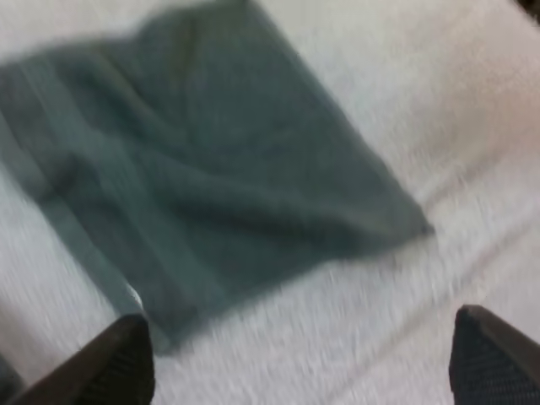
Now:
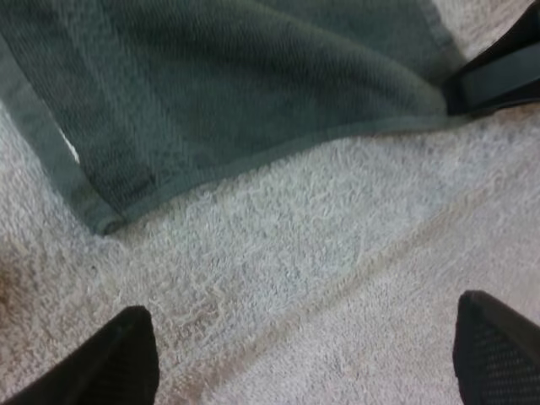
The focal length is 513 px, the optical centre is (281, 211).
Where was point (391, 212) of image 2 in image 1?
[377, 315]
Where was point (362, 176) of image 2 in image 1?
[351, 291]
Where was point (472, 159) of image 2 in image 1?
[433, 269]
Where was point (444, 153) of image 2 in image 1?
[411, 267]
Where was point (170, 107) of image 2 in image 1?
[203, 255]
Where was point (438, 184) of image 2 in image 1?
[409, 291]
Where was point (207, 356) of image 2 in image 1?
out of view
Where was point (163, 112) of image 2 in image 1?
[199, 260]
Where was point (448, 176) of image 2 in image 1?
[416, 284]
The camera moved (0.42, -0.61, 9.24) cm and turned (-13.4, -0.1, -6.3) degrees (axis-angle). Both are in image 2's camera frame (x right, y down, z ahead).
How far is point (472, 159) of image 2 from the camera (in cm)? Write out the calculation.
In image 1: (433, 269)
Lens distortion: small
With the camera's turn undone = (433, 269) rotated by (13.4, 0.1, 6.3) degrees = (433, 165)
Parallax in x = 433 - 472 = -39 px
Pixels from centre = 433 - 281 = 152 px
Depth = (focal length * move right - pixels from centre * move ahead) / parallax = (513 * 0.42 - 152 * 9.24) / (-39) = (215.46 - 1404.48) / (-39) = -1189.02 / (-39) = 30.5 cm
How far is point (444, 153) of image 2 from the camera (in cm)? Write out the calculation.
In image 1: (411, 267)
Lens distortion: small
With the camera's turn undone = (411, 267) rotated by (13.4, 0.1, 6.3) degrees = (411, 161)
Parallax in x = 411 - 444 = -33 px
Pixels from centre = 411 - 281 = 130 px
Depth = (focal length * move right - pixels from centre * move ahead) / parallax = (513 * 0.42 - 130 * 9.24) / (-33) = (215.46 - 1201.2) / (-33) = -985.74 / (-33) = 29.9 cm
